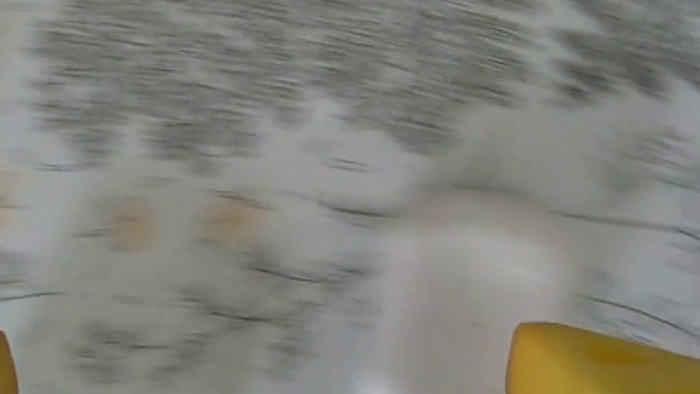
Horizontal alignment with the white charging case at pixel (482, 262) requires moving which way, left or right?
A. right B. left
A. right
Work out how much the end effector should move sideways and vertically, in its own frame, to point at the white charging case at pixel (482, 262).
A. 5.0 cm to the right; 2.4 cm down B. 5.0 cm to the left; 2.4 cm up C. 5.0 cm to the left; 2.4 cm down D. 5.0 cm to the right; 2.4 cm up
A. 5.0 cm to the right; 2.4 cm down
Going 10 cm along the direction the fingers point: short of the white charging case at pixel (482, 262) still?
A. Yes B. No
B. No
